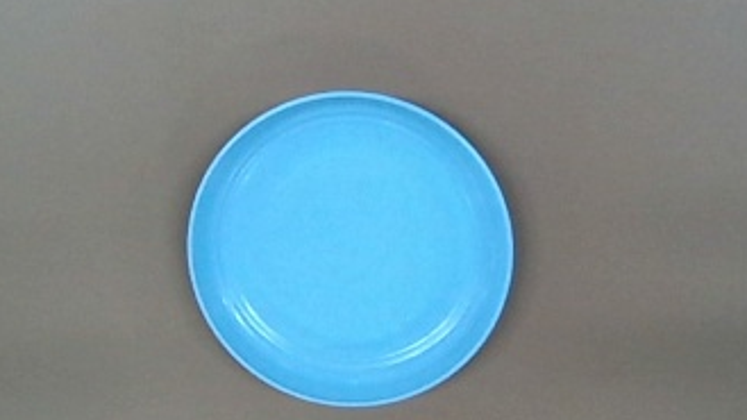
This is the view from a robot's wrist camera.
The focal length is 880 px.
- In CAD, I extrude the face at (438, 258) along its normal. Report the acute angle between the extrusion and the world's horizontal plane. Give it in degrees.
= 88
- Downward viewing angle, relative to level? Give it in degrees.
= 77
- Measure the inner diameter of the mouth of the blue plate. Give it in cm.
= 18.7
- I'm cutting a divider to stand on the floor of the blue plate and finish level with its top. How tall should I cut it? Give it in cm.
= 1.2
